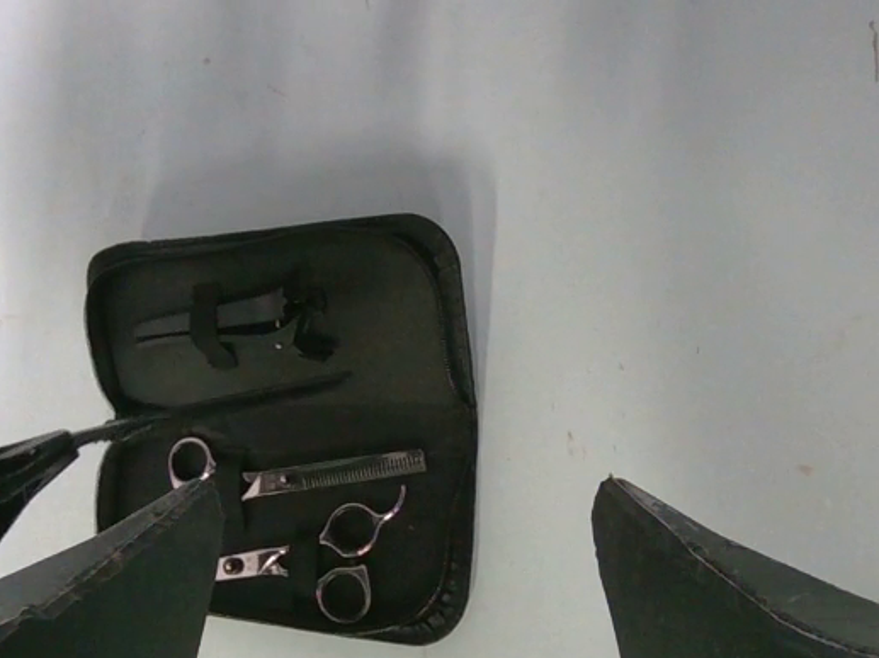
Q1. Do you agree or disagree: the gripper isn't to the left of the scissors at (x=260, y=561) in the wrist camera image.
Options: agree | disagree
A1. agree

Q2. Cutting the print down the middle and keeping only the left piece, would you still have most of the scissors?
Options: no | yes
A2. yes

